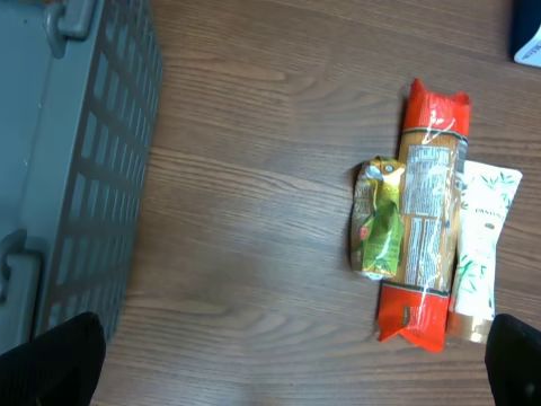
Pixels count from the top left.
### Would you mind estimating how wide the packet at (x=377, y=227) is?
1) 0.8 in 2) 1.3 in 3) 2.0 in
3) 2.0 in

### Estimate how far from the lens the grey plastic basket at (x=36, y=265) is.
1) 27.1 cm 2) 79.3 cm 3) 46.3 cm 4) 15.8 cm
4) 15.8 cm

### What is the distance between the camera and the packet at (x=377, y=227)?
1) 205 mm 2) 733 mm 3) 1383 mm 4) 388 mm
4) 388 mm

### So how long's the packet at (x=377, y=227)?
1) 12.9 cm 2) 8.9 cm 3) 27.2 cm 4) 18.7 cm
1) 12.9 cm

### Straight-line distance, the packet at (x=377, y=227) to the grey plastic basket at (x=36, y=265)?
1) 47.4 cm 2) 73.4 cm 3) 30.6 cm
3) 30.6 cm

